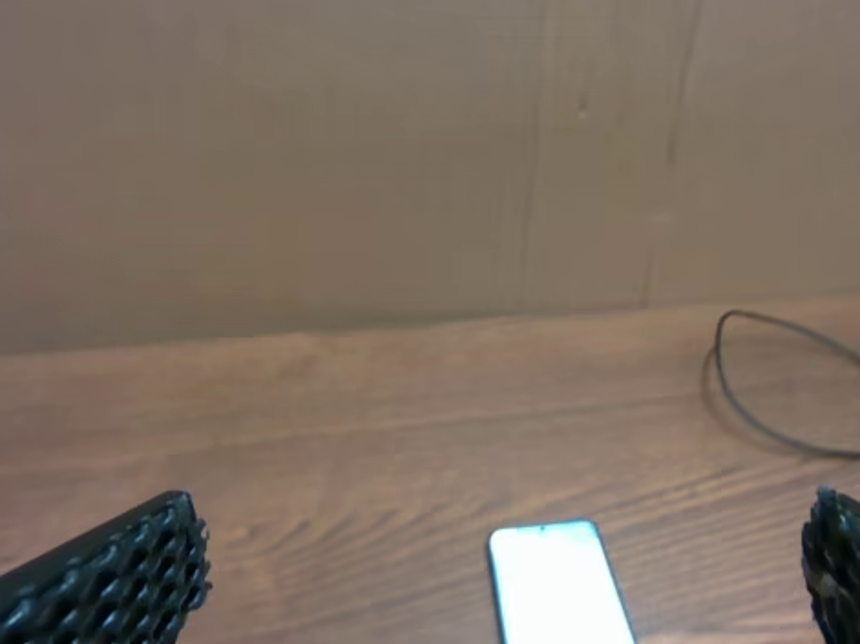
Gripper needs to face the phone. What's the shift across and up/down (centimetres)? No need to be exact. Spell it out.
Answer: four centimetres right; twenty-four centimetres down
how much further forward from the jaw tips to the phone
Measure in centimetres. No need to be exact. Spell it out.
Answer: eighteen centimetres
